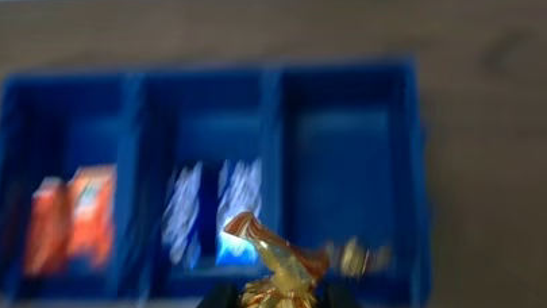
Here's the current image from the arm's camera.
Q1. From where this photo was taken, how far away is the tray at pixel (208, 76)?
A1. From the lens, the tray at pixel (208, 76) is about 31.2 centimeters away.

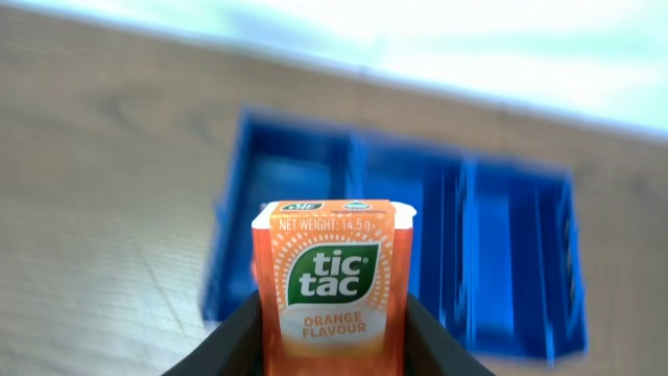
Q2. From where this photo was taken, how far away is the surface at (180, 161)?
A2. From the lens, the surface at (180, 161) is about 34.0 centimeters away.

